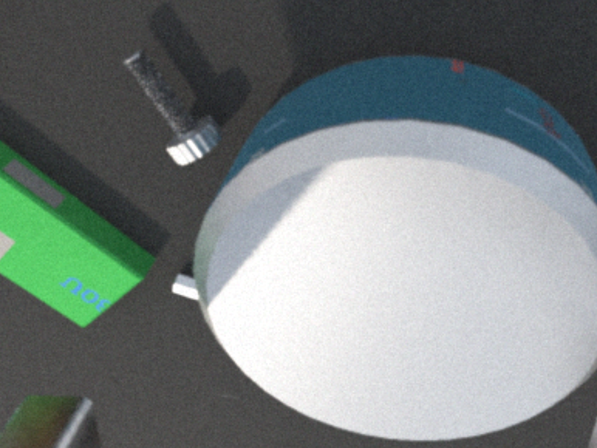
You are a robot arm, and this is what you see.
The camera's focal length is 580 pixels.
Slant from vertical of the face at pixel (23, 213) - 90°
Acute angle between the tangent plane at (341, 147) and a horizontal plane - 45°
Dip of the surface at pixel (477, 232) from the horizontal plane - 0°
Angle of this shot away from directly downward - 39°
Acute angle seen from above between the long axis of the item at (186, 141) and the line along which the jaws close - 60°
